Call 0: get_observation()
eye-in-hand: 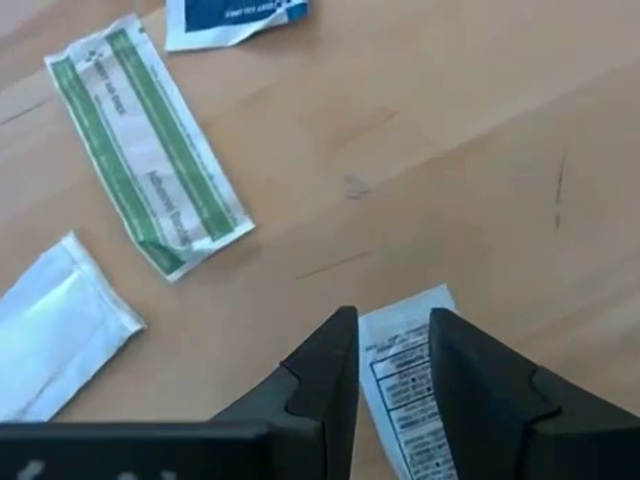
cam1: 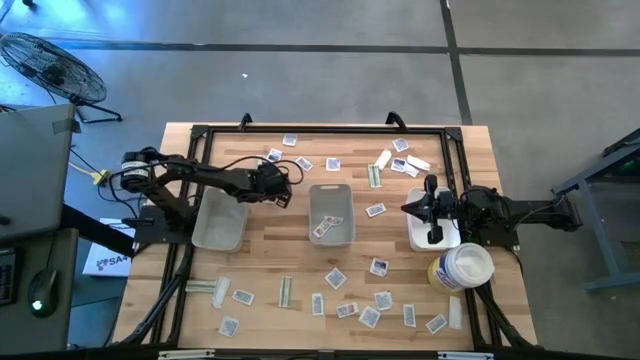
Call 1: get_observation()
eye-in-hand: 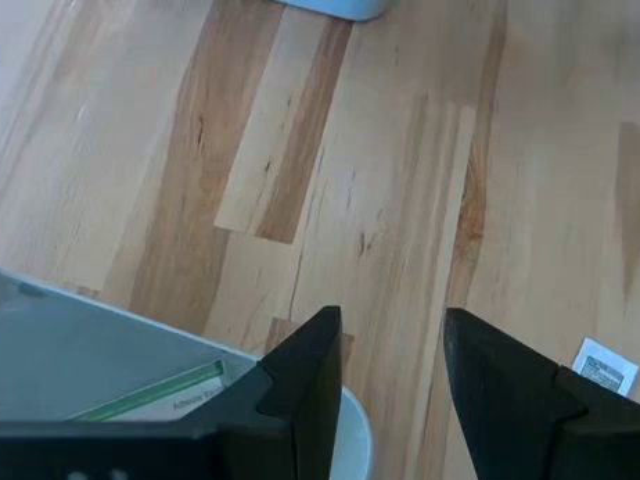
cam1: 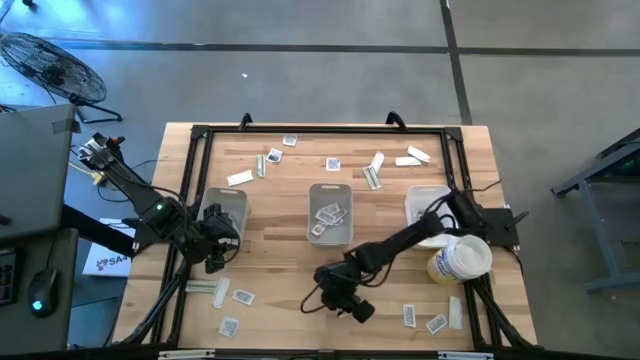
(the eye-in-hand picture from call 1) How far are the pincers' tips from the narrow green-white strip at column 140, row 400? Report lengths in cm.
It's 16.3 cm.
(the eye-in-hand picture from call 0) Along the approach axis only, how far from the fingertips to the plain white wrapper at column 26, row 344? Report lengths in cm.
Close to 1.8 cm.
